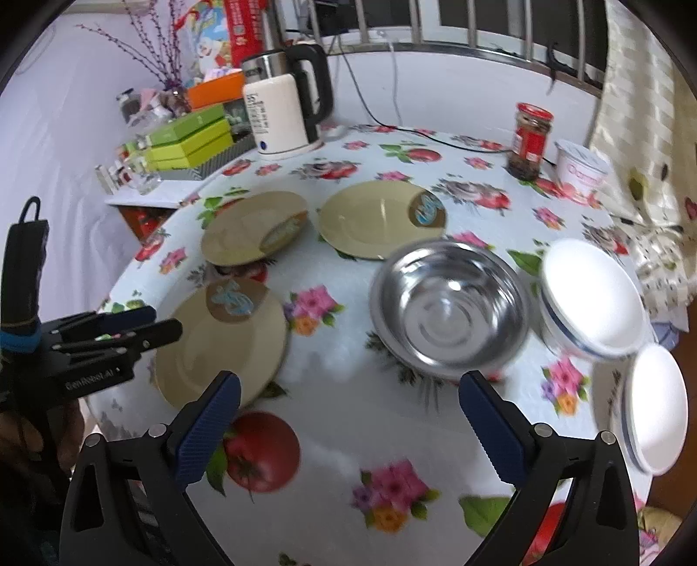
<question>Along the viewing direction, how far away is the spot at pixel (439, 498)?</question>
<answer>Around 13.8 cm.</answer>
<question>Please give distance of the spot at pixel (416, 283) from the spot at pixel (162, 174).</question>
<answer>Around 75.2 cm.</answer>
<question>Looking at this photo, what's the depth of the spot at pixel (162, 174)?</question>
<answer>Around 56.8 cm.</answer>
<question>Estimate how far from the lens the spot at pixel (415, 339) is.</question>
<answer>Around 21.7 cm.</answer>
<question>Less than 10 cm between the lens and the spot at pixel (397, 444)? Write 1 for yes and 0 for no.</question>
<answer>0</answer>
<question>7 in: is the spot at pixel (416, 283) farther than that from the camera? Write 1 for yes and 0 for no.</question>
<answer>1</answer>
